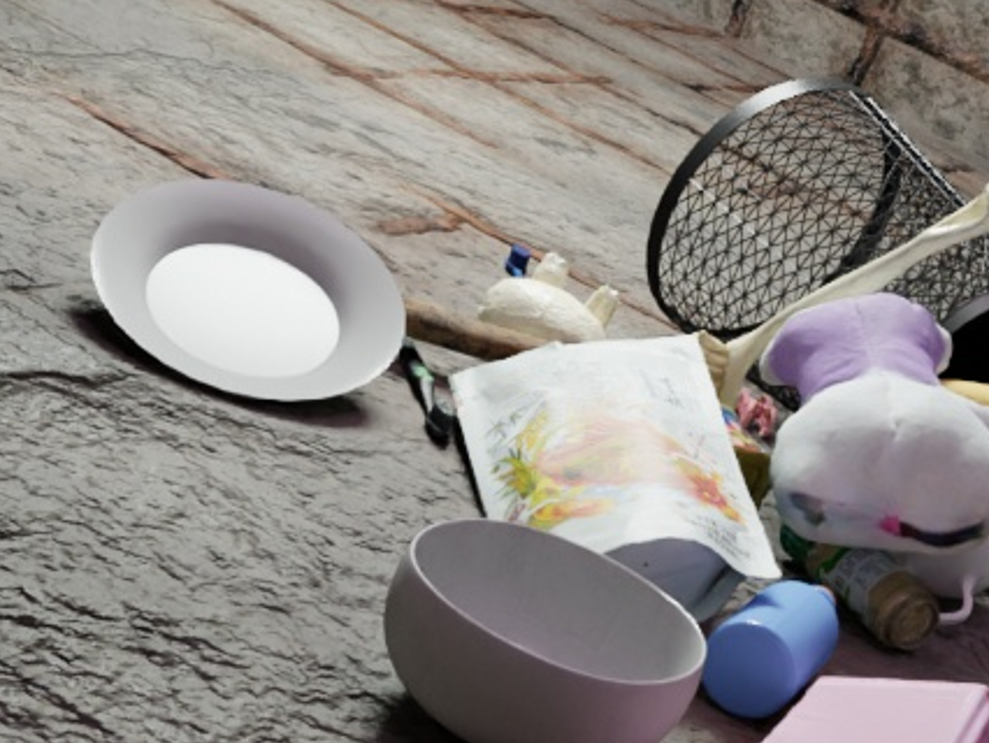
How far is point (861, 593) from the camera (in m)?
1.17
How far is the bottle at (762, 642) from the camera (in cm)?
104.8
